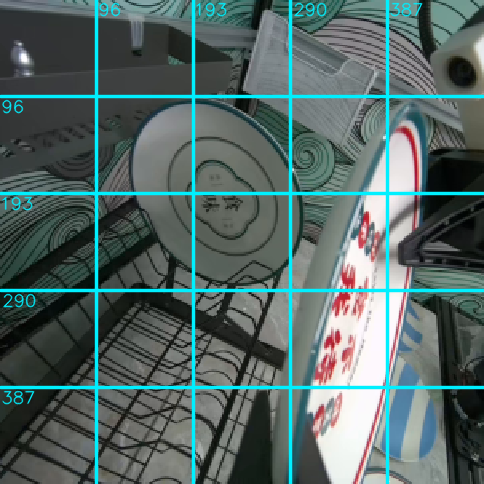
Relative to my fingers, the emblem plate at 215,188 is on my left.
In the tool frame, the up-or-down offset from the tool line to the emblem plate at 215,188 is 8 mm up.
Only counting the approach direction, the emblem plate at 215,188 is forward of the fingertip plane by 230 mm.
